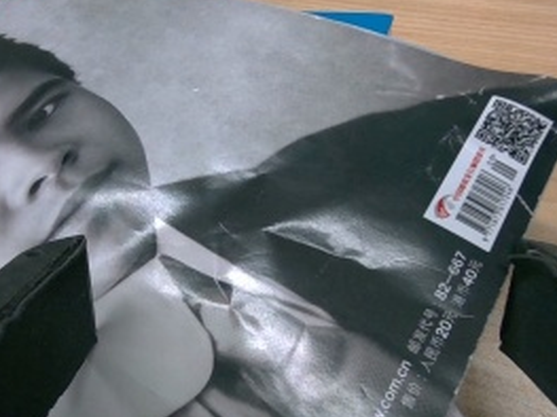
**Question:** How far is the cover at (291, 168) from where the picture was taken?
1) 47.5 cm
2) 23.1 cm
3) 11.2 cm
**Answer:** 3) 11.2 cm

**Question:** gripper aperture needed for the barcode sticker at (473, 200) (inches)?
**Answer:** 0.6 in

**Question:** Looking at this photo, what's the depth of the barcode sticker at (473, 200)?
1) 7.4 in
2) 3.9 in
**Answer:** 2) 3.9 in

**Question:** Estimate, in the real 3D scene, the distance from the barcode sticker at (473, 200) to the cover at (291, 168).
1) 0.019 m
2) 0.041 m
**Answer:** 2) 0.041 m

